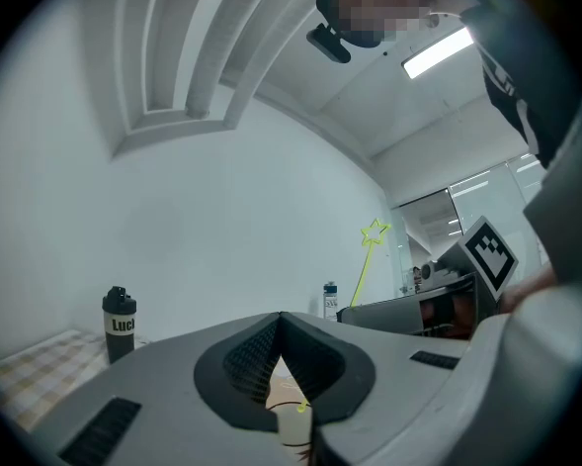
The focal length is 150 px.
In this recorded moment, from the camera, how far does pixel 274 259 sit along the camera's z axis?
71.2cm

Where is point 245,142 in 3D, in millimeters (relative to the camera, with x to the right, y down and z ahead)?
(-271, -550, 805)

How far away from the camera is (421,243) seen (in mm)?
2900

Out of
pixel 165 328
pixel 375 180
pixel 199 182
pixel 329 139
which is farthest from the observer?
pixel 375 180

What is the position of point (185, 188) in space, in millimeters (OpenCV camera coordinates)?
(-453, -195, 543)

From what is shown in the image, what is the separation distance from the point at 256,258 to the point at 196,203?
1.183 ft

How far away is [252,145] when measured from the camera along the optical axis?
0.829 m

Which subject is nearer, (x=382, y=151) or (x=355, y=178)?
(x=355, y=178)

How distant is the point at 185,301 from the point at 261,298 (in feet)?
1.026

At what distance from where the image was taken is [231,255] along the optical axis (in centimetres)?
59.4

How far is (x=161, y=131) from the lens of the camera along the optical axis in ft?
1.683

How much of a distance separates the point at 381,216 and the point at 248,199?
5.844 ft

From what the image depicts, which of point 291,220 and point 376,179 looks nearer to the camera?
point 291,220

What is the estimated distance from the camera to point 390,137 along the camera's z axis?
2263 millimetres

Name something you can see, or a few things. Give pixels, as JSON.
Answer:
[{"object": "cup", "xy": [291, 422]}]

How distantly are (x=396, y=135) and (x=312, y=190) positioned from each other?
104.39 inches

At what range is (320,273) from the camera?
873mm

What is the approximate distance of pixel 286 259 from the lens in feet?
2.470
